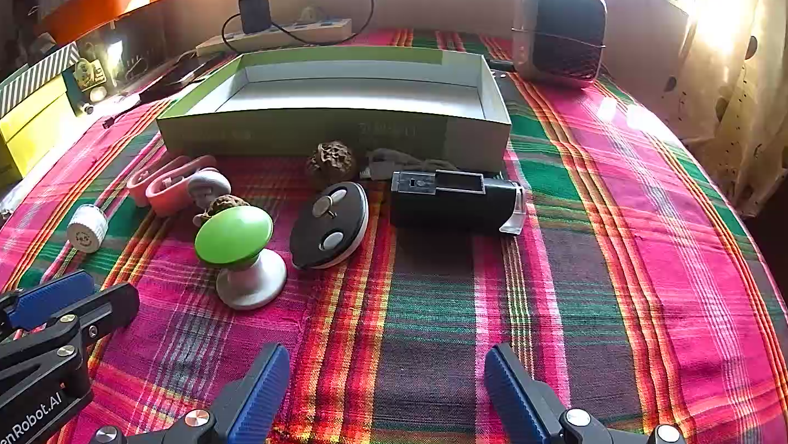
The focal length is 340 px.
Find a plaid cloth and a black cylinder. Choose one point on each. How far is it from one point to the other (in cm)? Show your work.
Plaid cloth: pixel (635, 251), depth ≈ 15.8 cm
Black cylinder: pixel (455, 201), depth ≈ 15.4 cm
Difference across the image ≈ 11.4 cm
Depth difference = 15.8 − 15.4 = 0.4 cm
Straight-line distance = √(difference across the image² + depth difference²) = √(11.4² + 0.4²) = 11.4 cm
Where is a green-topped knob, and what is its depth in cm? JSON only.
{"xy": [234, 235], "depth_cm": 12.1}
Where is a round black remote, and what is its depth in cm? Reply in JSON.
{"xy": [332, 224], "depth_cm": 14.2}
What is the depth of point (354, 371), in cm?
12.0
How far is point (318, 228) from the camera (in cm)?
14.5
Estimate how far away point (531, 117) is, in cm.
25.6
